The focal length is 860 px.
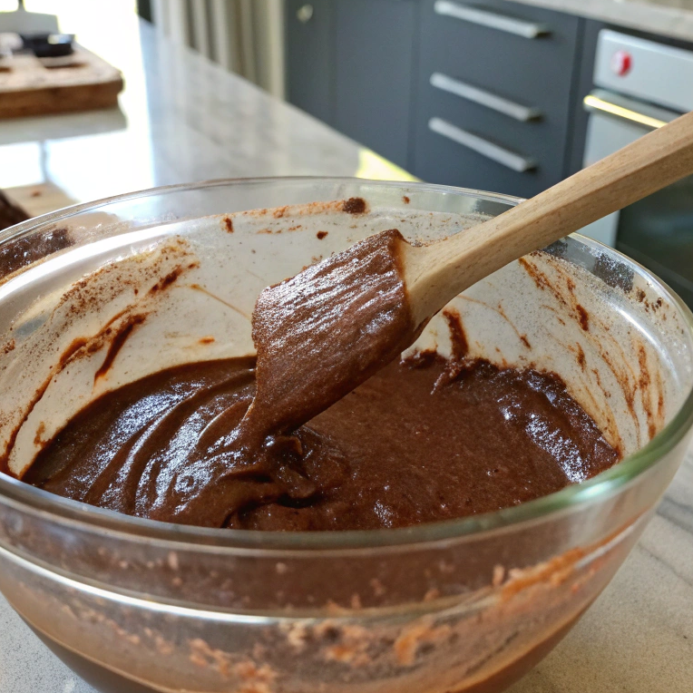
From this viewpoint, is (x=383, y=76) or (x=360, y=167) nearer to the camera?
(x=360, y=167)

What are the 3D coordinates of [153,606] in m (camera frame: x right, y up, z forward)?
(-0.09, -0.12, 0.40)

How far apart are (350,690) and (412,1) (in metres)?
2.64

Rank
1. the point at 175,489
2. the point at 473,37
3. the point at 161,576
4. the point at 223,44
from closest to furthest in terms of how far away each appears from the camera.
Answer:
the point at 161,576, the point at 175,489, the point at 473,37, the point at 223,44

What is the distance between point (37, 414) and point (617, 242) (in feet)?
5.48

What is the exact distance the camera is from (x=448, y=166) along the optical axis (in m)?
2.81

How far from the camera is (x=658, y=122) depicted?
1885mm

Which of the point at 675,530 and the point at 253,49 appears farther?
the point at 253,49

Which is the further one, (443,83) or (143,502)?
(443,83)

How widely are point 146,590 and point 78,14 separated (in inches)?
143

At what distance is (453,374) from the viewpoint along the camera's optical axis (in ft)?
2.62

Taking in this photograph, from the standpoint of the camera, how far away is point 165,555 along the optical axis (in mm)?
363

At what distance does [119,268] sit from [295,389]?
0.88ft

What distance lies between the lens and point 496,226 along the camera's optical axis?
1.98ft

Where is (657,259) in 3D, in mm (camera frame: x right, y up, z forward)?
(718, 202, 2009)

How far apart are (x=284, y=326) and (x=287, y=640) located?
303mm

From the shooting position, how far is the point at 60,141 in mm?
1564

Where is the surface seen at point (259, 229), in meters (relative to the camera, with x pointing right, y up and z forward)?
(-0.08, 0.12, 0.83)

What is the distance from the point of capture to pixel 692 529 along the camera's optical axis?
67 centimetres

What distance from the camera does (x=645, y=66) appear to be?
73.6 inches

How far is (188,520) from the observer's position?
1.92 feet

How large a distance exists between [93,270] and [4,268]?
4.5 inches

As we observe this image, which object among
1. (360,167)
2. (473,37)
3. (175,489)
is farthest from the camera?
(473,37)
